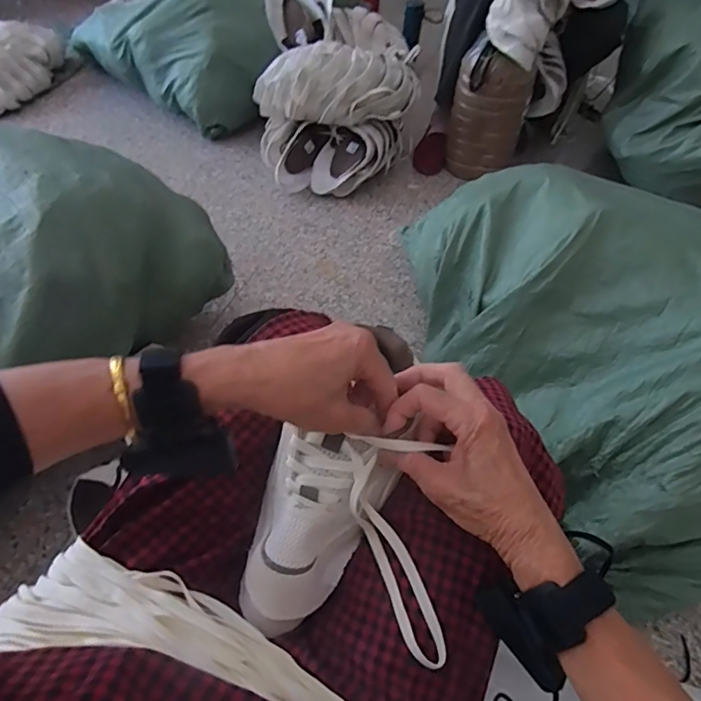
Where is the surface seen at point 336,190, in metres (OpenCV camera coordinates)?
(-0.038, -0.427, 1.359)

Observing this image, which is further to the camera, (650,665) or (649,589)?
(649,589)

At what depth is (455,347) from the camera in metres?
0.886

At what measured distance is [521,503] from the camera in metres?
0.321

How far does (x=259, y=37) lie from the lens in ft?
4.449

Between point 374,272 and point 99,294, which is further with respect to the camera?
point 374,272

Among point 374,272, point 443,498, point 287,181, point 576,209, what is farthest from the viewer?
point 287,181

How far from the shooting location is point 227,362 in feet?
0.989

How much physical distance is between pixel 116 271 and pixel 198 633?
518mm

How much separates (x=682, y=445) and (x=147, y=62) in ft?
5.091

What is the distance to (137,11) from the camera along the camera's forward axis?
4.575 ft

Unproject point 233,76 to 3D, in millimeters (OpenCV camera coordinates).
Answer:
(-321, -749, 1397)

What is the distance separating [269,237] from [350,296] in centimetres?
27.7

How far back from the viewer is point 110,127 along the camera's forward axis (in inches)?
58.95

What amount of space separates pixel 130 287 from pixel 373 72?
0.854m

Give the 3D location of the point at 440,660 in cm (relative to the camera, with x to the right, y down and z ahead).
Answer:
(6.2, 21.6, 34.1)

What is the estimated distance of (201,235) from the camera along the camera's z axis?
886 millimetres

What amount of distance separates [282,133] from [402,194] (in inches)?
14.08

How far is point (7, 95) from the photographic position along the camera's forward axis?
4.870 ft

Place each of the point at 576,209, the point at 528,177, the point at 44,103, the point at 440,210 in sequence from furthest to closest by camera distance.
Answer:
the point at 44,103
the point at 440,210
the point at 528,177
the point at 576,209

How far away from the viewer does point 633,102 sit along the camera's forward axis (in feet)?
4.271

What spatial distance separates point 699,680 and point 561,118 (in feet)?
4.825

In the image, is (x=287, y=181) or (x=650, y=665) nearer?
(x=650, y=665)
